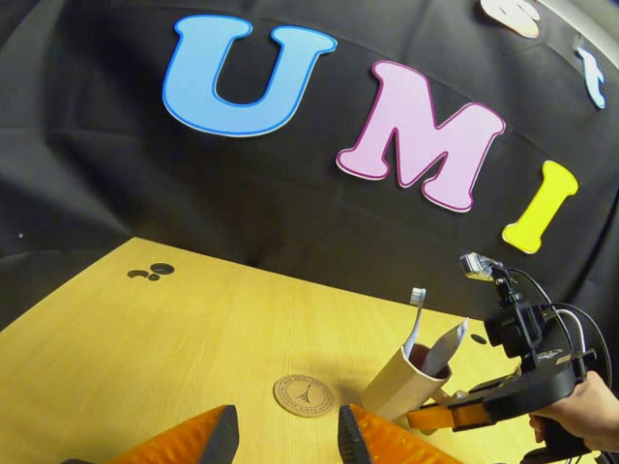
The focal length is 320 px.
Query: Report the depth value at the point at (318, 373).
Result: 43.3 centimeters.
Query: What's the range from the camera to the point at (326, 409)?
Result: 35.7 centimeters.
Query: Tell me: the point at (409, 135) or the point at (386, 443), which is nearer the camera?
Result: The point at (386, 443).
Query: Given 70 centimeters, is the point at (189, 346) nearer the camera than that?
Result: Yep.
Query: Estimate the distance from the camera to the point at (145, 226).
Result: 68.2 centimeters.
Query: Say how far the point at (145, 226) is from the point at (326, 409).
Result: 61.0 centimeters.
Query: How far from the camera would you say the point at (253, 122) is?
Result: 59.1 centimeters.
